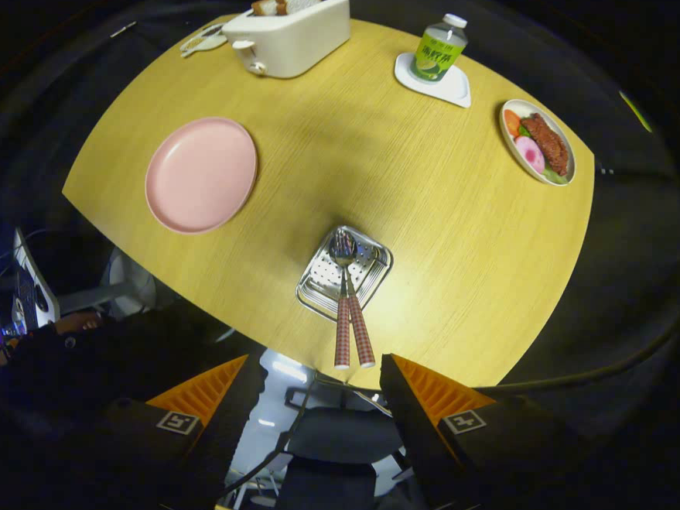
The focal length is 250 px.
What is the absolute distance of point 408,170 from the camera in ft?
1.11

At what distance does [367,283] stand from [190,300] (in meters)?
0.28

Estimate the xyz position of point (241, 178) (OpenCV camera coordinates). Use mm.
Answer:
(-141, -130, 334)

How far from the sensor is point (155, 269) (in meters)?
0.35

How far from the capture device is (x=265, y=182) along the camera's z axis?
0.34 metres

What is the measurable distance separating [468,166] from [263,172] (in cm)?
31.2

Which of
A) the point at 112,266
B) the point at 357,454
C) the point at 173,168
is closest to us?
the point at 173,168

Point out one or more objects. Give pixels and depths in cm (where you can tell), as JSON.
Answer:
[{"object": "fork", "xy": [358, 317]}, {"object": "bare pink plate", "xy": [201, 174], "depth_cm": 33.5}, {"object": "perforated steel cutlery holder", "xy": [318, 282], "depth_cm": 34.5}]

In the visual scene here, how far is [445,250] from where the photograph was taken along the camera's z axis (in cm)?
34.7

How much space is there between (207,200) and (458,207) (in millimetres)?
374

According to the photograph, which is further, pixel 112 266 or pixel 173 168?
pixel 112 266

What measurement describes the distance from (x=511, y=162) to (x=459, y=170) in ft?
0.39

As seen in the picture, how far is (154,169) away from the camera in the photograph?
0.31 metres

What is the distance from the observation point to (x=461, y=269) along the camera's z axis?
349 millimetres

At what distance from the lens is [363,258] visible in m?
0.34

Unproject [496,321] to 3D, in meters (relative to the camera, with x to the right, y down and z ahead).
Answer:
(0.265, 0.124, 0.355)

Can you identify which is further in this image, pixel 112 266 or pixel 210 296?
pixel 112 266

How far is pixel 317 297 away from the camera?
34.6 centimetres
